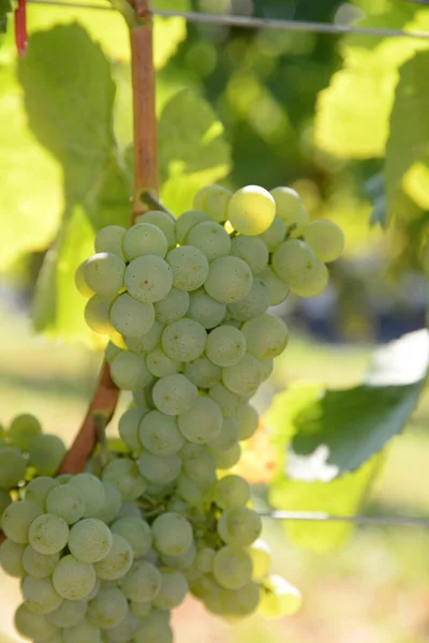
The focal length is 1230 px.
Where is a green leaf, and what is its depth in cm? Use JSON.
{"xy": [190, 149], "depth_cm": 47.0}
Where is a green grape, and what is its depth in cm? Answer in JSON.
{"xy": [115, 559], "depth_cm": 37.1}
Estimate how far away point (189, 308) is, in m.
0.37
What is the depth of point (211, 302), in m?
0.37
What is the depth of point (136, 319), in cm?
35.8
